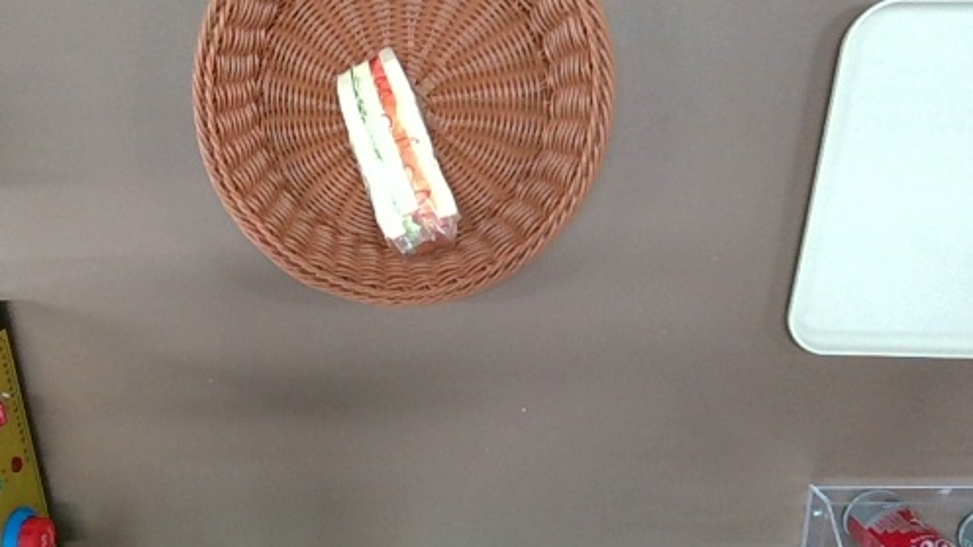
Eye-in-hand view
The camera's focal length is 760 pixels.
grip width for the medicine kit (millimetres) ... Can't see any medicine kit
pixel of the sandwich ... (397, 153)
